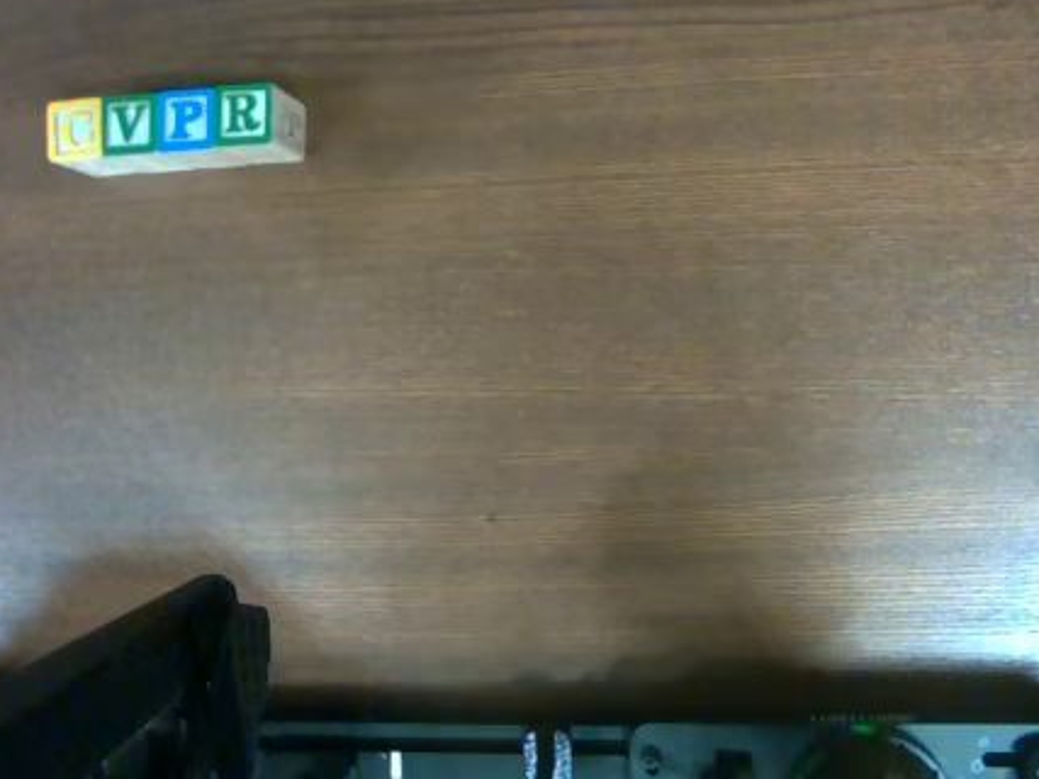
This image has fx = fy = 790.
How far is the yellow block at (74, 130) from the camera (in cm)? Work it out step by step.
True size ≈ 3.1 cm
Edge pixels: (74, 101), (74, 161)
Size in the image = 161 - 101 = 60 px
Depth = focal length * true size / size in the image = 790 * 3.1 / 60 = 40.8 cm
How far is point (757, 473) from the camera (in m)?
0.37
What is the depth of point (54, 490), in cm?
41.1
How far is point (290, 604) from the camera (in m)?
0.39
